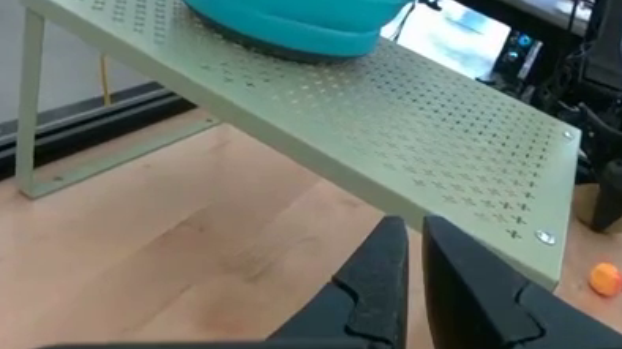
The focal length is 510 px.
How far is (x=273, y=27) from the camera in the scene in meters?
0.297

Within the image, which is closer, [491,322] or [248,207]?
[491,322]

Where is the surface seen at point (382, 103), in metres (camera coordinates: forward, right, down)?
(0.305, 0.044, -0.043)

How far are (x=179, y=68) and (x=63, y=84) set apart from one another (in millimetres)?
2152

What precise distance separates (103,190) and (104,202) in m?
0.015

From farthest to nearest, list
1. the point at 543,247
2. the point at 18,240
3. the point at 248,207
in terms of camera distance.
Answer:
the point at 248,207, the point at 18,240, the point at 543,247

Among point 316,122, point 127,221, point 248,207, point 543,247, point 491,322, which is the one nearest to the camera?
point 491,322

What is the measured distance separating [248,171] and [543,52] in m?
0.817

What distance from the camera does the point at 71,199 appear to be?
0.391 meters

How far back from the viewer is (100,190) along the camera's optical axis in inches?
16.03

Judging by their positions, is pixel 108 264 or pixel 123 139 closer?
pixel 108 264

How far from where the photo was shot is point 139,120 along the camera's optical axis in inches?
19.26

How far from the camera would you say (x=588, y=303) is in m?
0.458

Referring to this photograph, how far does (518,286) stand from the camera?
0.234 feet

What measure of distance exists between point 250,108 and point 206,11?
0.096 meters

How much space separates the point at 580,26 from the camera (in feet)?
3.331

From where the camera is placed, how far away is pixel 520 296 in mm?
69

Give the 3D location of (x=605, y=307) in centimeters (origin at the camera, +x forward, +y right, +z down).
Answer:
(46.1, 27.7, 12.5)

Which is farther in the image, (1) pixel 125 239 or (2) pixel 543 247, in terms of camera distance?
(1) pixel 125 239

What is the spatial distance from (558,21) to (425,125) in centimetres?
90.1

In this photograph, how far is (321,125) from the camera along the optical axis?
0.844 ft

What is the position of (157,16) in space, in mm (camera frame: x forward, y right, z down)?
(316, -93, -96)

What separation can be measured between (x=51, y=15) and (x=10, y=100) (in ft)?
6.450
